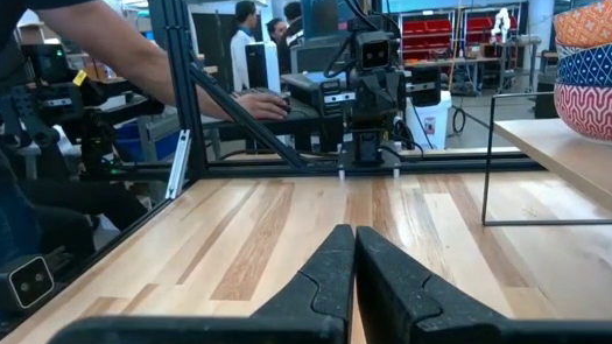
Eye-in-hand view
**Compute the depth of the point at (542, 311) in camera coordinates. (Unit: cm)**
35.4 centimetres

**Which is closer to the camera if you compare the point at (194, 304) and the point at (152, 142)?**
the point at (194, 304)

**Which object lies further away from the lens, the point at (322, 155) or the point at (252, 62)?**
the point at (252, 62)

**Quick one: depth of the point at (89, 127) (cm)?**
83.2 centimetres

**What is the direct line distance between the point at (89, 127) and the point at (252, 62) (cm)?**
119.4 centimetres

